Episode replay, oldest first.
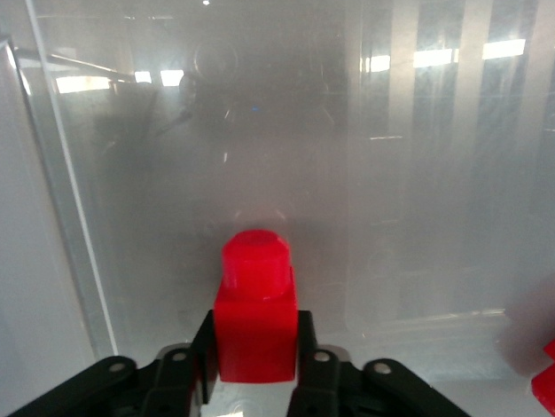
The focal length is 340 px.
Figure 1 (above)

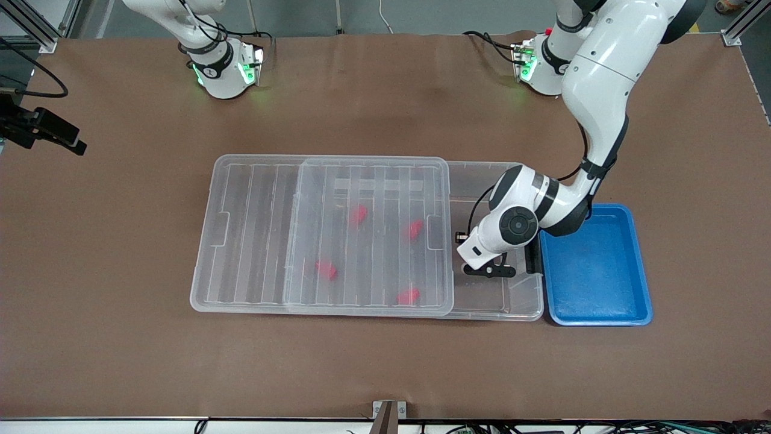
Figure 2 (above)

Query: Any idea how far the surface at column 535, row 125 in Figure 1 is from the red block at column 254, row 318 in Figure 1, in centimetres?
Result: That's roughly 13.8 cm.
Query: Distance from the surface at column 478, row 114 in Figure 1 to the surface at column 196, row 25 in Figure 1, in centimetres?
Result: Just about 11.5 cm.
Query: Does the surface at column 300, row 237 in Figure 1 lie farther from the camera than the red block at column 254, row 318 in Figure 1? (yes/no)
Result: yes
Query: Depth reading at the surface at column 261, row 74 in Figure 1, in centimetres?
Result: Its depth is about 13.2 cm.
